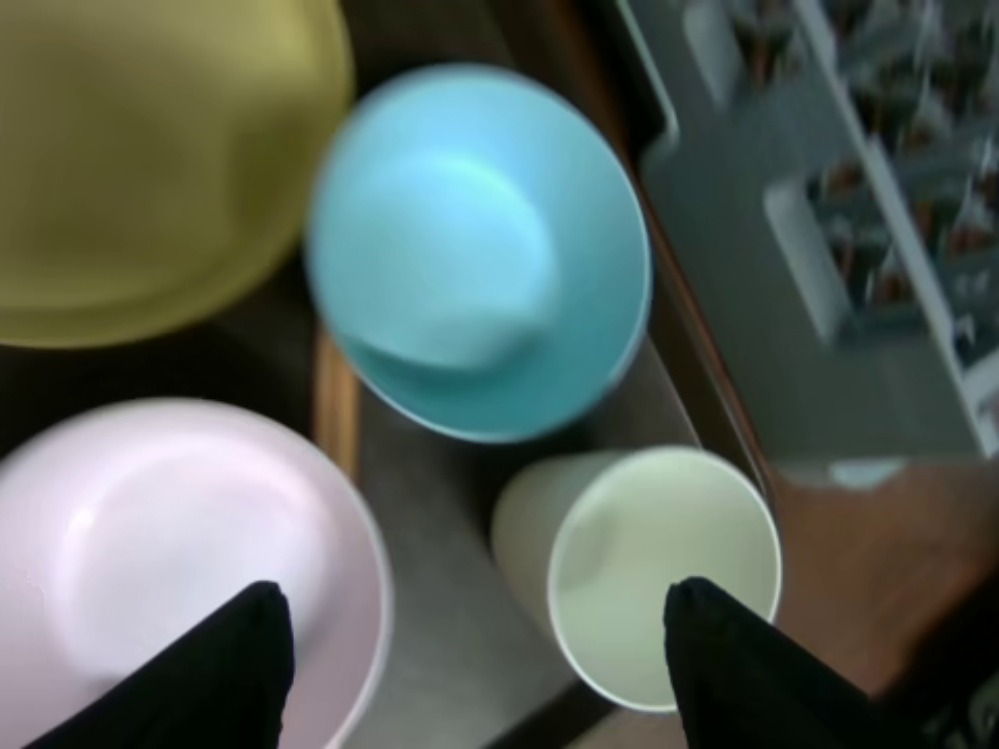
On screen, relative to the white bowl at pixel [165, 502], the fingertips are lower.
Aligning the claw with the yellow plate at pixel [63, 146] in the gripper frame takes 13.9 cm to the left and 4.2 cm up.
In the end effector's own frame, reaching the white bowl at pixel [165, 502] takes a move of 10.4 cm to the left, 6.6 cm down and 11.5 cm forward.
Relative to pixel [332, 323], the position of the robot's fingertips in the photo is lower.
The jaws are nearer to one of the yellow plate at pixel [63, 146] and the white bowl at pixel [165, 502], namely the white bowl.
